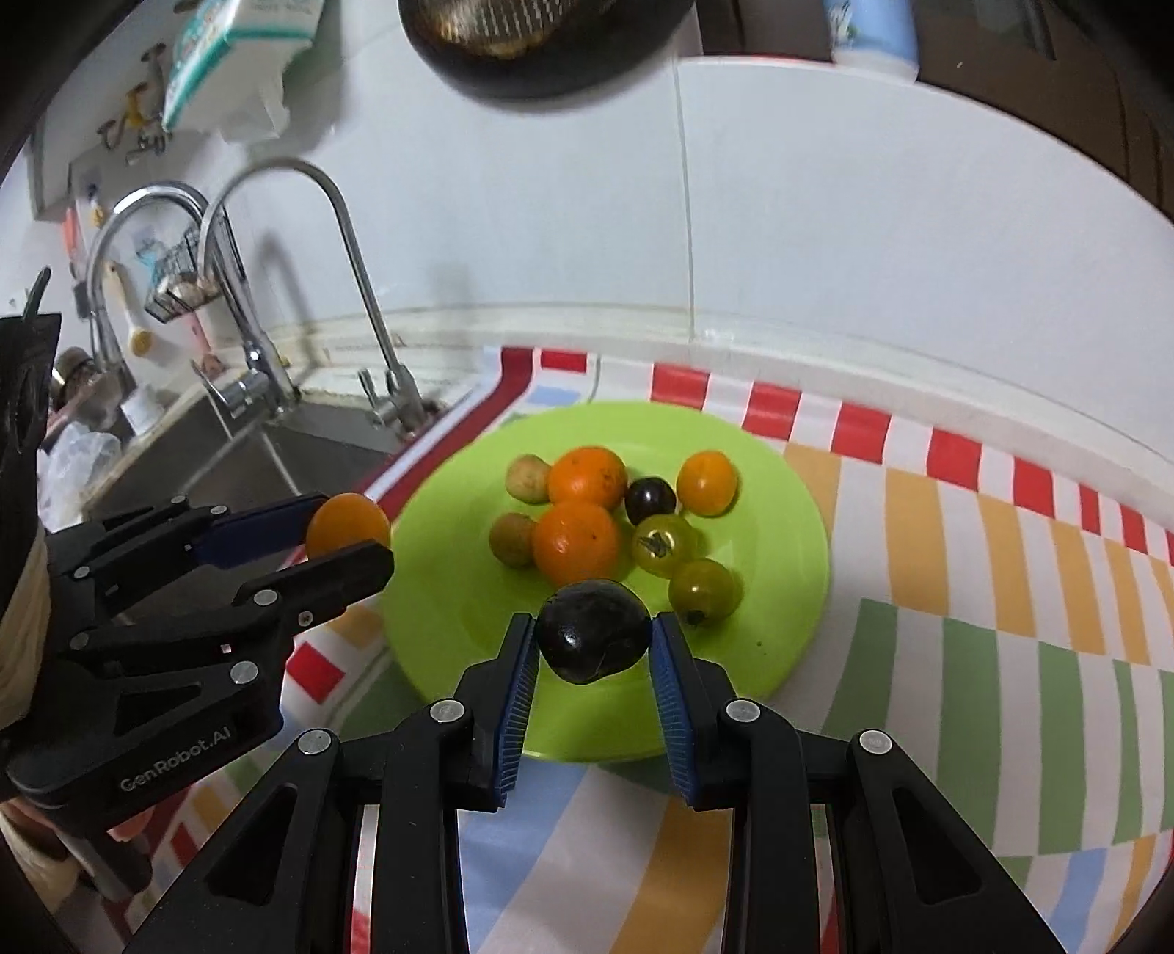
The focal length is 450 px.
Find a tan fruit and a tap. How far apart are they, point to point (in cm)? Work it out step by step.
Tan fruit: at (527, 472), depth ≈ 23.6 cm
Tap: at (401, 405), depth ≈ 34.2 cm
Offset in the image plane ≈ 13.9 cm
Depth offset = 34.2 − 23.6 = 10.6 cm
Total distance = √(offset in the image plane² + depth offset²) = √(13.9² + 10.6²) = 17.5 cm
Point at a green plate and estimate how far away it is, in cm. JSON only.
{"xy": [450, 601], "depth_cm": 20.3}
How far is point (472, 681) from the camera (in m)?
0.089
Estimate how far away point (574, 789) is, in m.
0.144
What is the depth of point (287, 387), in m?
0.460
